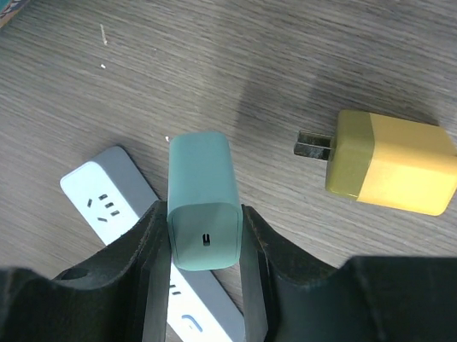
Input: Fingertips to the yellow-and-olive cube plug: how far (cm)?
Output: 7.7 cm.
